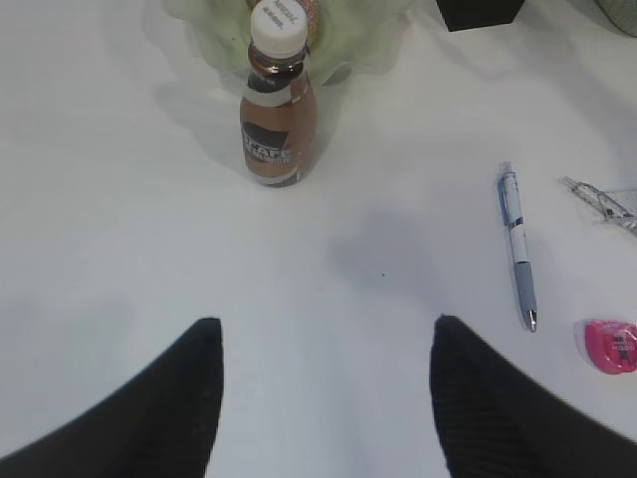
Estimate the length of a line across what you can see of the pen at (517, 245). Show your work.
True size: about 14.8 cm
Opposite edges: (504, 165), (531, 331)
Size in pixels = sqrt((531 - 504)^2 + (331 - 165)^2) = 168 px
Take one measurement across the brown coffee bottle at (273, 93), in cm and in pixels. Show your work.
True size: about 4.6 cm
Opposite edges: (244, 93), (313, 93)
Size in pixels = 313 - 244 = 69 px
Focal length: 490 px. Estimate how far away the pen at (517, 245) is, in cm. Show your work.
Depth = focal length * true size / size in pixels = 490 * 14.8 / 168 = 43.2 cm
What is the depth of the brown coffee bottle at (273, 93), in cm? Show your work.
Depth = focal length * true size / size in pixels = 490 * 4.6 / 69 = 32.7 cm
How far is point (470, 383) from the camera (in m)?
0.095
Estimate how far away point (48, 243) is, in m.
0.383
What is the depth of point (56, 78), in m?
0.440
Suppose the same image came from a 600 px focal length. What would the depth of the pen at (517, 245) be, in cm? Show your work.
Depth = focal length * true size / size in pixels = 600 * 14.8 / 168 = 52.9 cm
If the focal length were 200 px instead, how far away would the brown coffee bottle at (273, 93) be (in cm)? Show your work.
Depth = focal length * true size / size in pixels = 200 * 4.6 / 69 = 13.3 cm
